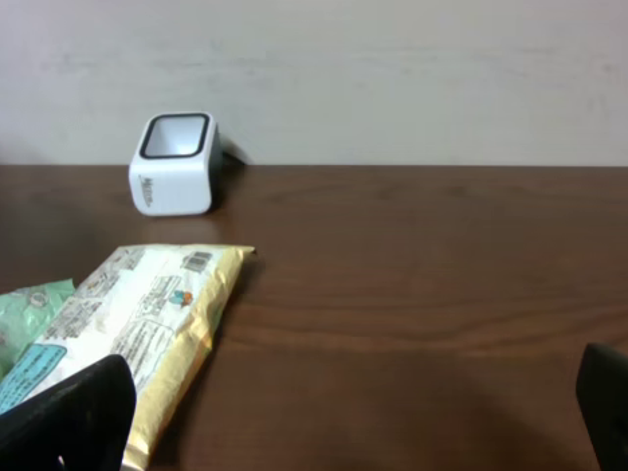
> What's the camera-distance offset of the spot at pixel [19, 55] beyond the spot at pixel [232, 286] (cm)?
21.6 cm.
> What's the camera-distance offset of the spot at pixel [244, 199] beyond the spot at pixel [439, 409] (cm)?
26.4 cm.
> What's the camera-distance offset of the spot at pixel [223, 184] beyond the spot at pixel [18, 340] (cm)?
25.3 cm.
